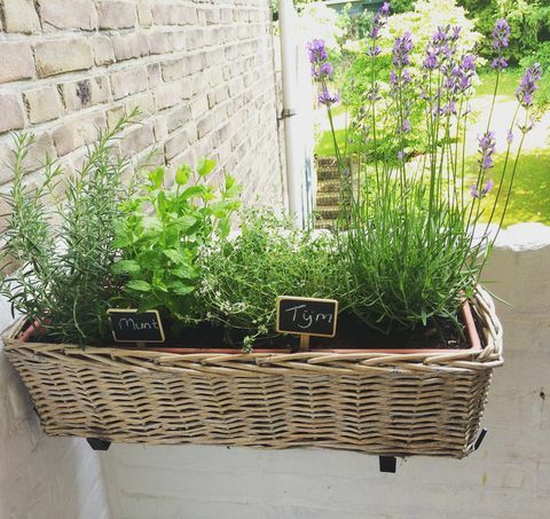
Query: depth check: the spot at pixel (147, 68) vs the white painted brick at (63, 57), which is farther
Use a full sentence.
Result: Out of the spot at pixel (147, 68) and the white painted brick at (63, 57), the one further from the camera is the spot at pixel (147, 68).
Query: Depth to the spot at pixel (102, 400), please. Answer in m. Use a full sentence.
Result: The depth at the spot at pixel (102, 400) is 1.59 meters.
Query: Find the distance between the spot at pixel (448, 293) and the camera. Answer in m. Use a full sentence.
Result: In this image, the depth of the spot at pixel (448, 293) is roughly 1.58 meters.
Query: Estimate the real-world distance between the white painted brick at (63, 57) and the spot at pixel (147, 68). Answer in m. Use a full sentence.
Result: The straight-line distance between the white painted brick at (63, 57) and the spot at pixel (147, 68) is 0.44 meters.
